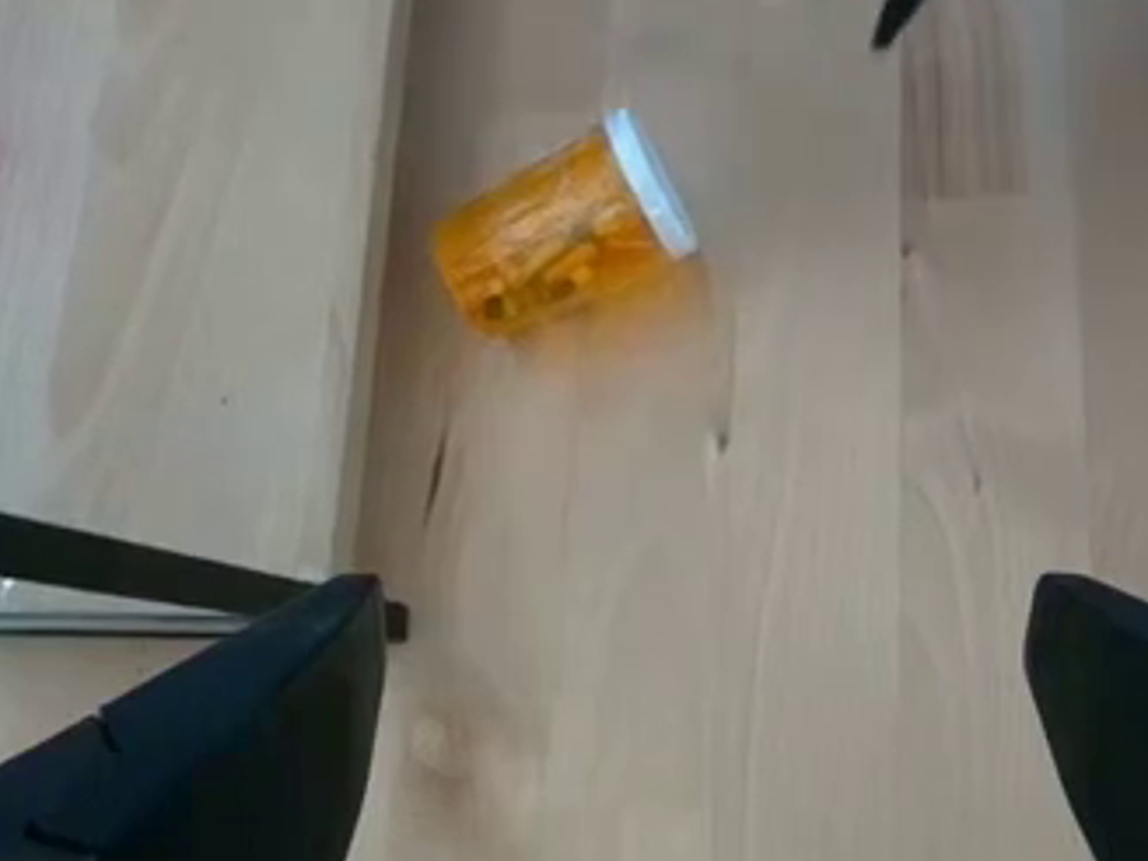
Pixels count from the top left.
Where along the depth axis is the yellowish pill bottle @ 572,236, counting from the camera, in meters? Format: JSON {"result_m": 0.314}
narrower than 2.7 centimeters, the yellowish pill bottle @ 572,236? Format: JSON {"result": false}
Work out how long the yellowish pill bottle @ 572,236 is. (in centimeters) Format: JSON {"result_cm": 7.0}
